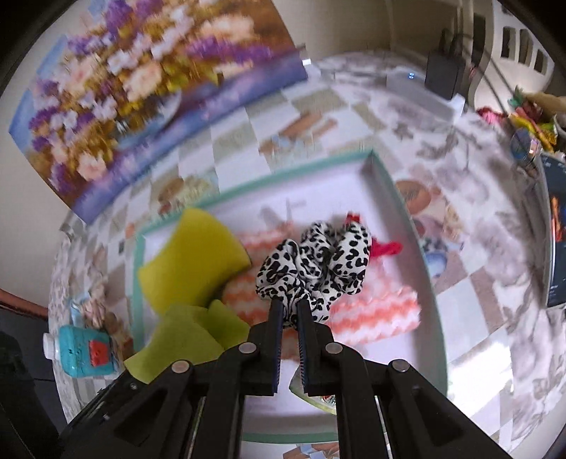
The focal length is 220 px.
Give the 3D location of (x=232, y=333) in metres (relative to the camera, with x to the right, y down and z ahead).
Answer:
(-0.038, 0.060, 0.141)

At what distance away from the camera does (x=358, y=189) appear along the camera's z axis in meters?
0.198

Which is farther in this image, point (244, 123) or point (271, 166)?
point (244, 123)

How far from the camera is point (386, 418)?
53 millimetres

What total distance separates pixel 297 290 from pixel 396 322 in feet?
0.257

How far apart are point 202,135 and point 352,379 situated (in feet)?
1.256

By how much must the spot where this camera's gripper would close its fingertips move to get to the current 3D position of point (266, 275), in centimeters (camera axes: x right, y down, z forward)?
(-1.5, -1.8, 1.6)

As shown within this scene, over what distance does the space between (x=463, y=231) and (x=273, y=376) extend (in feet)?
0.665

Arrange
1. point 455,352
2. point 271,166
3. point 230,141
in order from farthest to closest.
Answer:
point 230,141, point 271,166, point 455,352

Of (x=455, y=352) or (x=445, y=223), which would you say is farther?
(x=445, y=223)

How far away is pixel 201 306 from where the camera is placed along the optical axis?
168 millimetres

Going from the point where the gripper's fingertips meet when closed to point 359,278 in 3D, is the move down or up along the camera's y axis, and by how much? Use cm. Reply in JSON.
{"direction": "up", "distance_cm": 1.9}

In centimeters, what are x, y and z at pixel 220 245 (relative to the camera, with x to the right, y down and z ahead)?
(-5.2, -0.2, 16.6)

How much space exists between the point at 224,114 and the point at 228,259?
284mm

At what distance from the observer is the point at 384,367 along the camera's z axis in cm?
6.9

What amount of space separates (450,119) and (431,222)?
0.168m

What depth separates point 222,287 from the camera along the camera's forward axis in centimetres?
17.8

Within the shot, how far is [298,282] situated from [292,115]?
9.41 inches

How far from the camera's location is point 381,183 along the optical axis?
183mm

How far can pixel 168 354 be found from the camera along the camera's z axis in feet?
0.369

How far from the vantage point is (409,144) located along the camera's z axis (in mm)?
198

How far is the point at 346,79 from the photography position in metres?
0.262

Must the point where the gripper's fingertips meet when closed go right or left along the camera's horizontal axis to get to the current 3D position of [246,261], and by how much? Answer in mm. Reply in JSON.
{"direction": "left", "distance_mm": 33}

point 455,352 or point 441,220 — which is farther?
point 441,220

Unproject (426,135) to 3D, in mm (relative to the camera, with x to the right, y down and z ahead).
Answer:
(168, -137, 195)

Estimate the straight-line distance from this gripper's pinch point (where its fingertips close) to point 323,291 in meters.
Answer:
0.026

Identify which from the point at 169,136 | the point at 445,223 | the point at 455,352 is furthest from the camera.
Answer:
the point at 169,136
